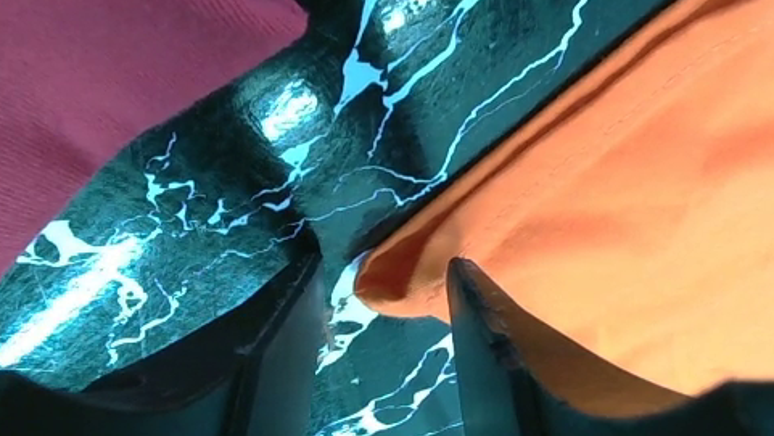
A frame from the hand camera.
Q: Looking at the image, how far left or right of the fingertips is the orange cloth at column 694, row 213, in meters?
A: 0.09 meters right
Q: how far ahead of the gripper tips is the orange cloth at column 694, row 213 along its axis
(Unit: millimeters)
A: about 28 millimeters
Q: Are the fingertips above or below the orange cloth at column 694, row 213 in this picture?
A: below
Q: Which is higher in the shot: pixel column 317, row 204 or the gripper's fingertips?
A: pixel column 317, row 204
